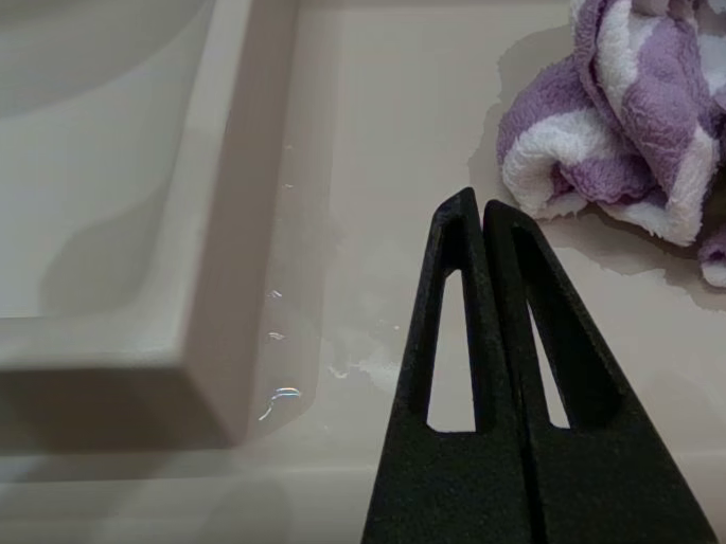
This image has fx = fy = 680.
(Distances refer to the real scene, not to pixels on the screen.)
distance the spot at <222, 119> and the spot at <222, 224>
My estimate is 4.0cm.
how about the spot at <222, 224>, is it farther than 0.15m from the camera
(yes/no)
Yes
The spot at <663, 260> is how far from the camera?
It's about 24.3cm away.
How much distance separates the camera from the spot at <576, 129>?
The spot at <576, 129> sits about 23.4cm away.
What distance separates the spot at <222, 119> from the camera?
Roughly 24.0cm from the viewpoint.
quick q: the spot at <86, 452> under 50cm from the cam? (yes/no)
Yes
